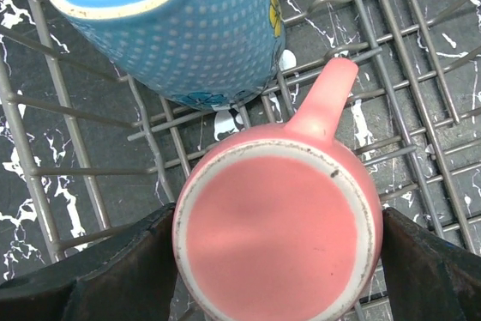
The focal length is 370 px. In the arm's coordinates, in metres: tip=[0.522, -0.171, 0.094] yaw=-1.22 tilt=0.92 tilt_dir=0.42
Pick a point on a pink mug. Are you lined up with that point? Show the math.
Pink mug: at (277, 220)
Spot straight below the gripper: (281, 214)
Offset right in the image: about 0.004 m
Offset up in the image: about 0.001 m
Image right, in the arm's axes = (cos(yaw), sin(yaw)) = (cos(-1.22), sin(-1.22)) = (0.344, -0.939)
Image up, in the arm's axes = (-sin(yaw), cos(yaw)) = (0.939, 0.344)
Move = offset right * image right + offset up * image up = 0.004 * (0.344, -0.939) + 0.001 * (0.939, 0.344) = (0.002, -0.003) m
Target = tip + move = (0.522, -0.171) + (0.002, -0.003) = (0.524, -0.174) m
Distance to move = sqrt(0.002^2 + (-0.003)^2) = 0.004 m
Lined up (within 0.02 m)? 0.004 < 0.02, so yes
